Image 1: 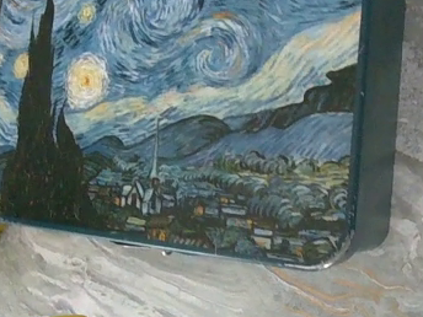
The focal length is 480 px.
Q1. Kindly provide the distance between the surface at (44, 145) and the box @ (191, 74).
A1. About 74 mm

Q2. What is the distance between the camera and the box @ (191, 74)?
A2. About 174 mm

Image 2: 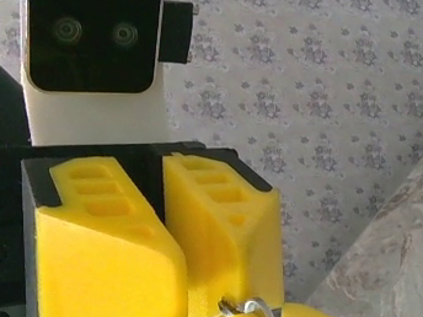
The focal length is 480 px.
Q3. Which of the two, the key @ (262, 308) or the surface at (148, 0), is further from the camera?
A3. The surface at (148, 0)

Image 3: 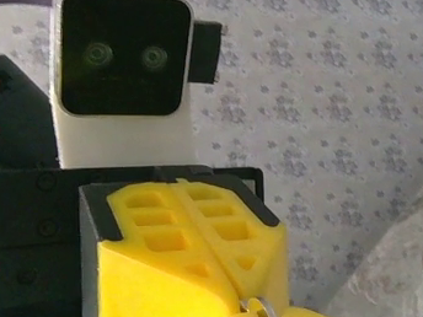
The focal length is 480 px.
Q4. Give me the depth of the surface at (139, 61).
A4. About 165 mm

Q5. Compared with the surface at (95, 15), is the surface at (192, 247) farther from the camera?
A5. Nope

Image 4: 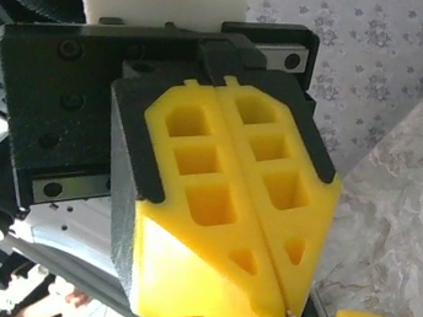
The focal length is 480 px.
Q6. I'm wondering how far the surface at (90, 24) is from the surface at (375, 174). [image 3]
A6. About 693 mm

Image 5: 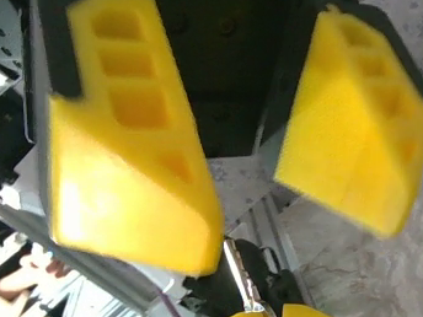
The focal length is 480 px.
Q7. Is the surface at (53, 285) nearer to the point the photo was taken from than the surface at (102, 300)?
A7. Nope

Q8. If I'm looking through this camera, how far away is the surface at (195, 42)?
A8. About 148 mm

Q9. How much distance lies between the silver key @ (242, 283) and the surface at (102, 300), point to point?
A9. About 633 mm

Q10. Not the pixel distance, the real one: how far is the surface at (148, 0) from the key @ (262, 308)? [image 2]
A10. About 118 mm

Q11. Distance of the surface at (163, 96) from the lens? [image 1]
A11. About 179 mm

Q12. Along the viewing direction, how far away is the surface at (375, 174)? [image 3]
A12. About 770 mm

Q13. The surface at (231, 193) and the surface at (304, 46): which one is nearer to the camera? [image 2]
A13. The surface at (231, 193)

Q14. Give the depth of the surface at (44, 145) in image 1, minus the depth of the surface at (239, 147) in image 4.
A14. 92 mm

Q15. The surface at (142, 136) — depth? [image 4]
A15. About 112 mm

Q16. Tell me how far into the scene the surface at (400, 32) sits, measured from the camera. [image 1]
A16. About 199 mm

